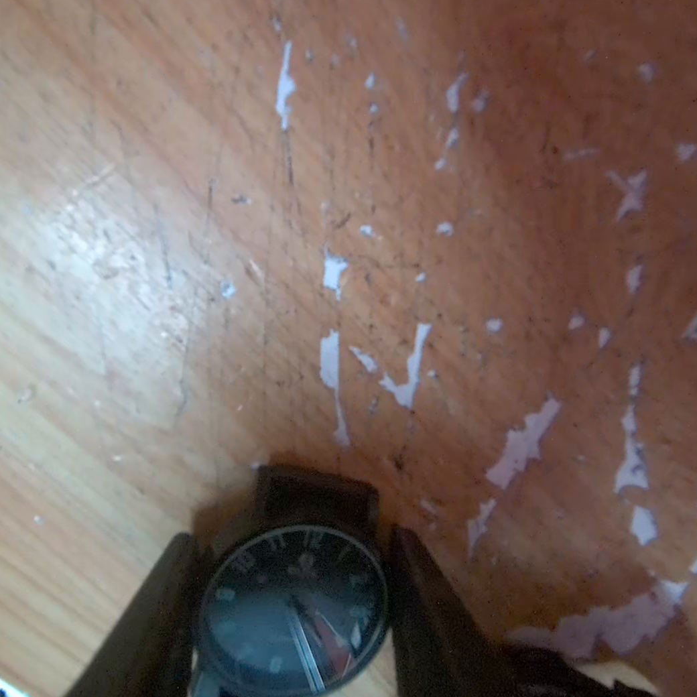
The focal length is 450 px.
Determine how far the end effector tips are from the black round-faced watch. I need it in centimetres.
1.5 cm
